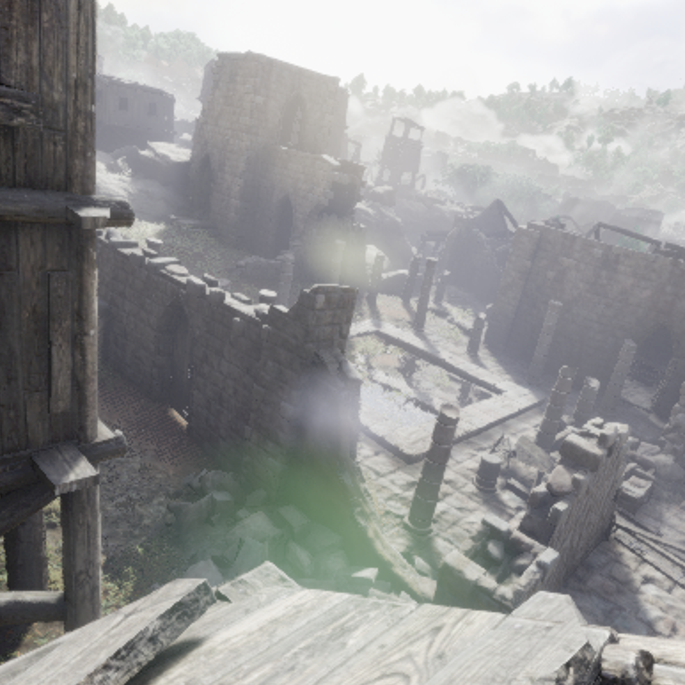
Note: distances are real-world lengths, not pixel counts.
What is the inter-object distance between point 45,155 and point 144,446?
10.6 metres

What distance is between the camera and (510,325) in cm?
2968

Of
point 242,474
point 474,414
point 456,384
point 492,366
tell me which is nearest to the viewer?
point 242,474

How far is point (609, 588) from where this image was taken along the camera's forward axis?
13657 mm

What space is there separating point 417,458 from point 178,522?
7.73 m

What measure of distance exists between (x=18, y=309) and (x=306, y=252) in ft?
84.3

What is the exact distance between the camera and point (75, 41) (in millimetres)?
5210

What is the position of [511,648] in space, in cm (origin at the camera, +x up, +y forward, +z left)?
(-111, 210, -62)

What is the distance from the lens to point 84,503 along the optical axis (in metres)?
6.92

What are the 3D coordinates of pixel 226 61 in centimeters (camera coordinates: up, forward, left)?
(1629, 3238, 667)

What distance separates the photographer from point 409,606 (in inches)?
109

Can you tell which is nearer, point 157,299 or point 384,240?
point 157,299

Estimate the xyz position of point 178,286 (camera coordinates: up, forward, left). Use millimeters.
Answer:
(1513, 15104, 4336)

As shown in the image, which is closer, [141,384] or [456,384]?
[141,384]

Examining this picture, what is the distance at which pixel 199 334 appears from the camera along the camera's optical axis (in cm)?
1477

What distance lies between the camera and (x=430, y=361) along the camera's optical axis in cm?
2662

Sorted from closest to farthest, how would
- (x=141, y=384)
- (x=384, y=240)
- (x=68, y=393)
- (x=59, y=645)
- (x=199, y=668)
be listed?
(x=199, y=668), (x=59, y=645), (x=68, y=393), (x=141, y=384), (x=384, y=240)

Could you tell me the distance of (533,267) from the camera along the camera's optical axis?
28.7 metres

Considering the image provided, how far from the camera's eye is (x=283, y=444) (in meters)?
12.5

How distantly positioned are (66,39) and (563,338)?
26791mm

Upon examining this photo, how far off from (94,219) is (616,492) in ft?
45.1

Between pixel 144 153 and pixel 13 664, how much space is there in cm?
3868

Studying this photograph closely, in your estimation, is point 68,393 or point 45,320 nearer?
point 45,320
